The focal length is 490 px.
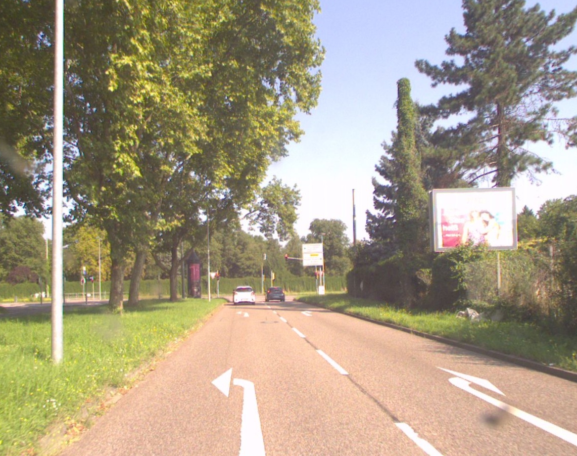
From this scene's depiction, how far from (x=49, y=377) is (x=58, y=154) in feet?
12.4

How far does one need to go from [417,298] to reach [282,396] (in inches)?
754

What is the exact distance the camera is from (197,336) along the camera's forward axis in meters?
14.0

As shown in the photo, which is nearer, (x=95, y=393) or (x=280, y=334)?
(x=95, y=393)

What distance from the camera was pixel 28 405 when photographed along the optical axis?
462 centimetres

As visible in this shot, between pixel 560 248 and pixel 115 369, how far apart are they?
1040 cm

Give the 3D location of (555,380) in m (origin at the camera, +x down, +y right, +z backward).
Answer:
(2.29, 3.99, -7.67)

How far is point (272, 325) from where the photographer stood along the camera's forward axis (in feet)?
59.2

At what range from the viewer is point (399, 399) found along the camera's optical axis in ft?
20.6

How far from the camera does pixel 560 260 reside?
12264mm

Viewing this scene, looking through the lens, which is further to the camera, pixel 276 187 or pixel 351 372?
pixel 276 187

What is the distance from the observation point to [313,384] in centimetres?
711

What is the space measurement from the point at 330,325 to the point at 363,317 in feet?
13.0

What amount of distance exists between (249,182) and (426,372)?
2702cm

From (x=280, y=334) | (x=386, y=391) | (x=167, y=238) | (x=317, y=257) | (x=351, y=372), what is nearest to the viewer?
(x=386, y=391)

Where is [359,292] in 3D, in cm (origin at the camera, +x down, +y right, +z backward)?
(555, 587, -4226)

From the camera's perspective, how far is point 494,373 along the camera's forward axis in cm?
830

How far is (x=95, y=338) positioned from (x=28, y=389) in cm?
459

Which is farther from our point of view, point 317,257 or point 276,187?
point 317,257

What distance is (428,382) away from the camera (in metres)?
7.41

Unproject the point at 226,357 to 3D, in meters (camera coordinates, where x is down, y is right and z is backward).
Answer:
(2.65, -1.31, -9.83)

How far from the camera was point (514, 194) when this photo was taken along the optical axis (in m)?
28.4

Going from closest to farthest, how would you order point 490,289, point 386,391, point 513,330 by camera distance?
1. point 386,391
2. point 513,330
3. point 490,289
